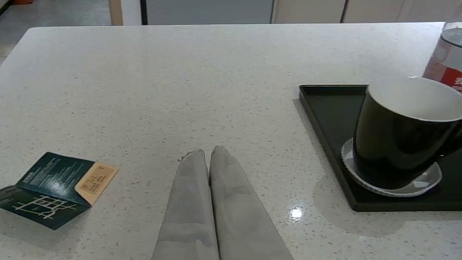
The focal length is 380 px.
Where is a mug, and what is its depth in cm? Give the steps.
Position in the image: (418, 118)
Opposite edges: (396, 188), (429, 80)
Size in pixels = sqrt((429 - 396)^2 + (188 - 80)^2) = 113 px
True size ≈ 11.6 cm
Distance = focal length * true size / size in pixels = 380 * 11.6 / 113 = 39.0 cm
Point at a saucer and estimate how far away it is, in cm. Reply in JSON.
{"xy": [425, 181], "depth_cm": 39.9}
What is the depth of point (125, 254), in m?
0.355
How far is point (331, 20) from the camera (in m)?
1.955
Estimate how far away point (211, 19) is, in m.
1.920
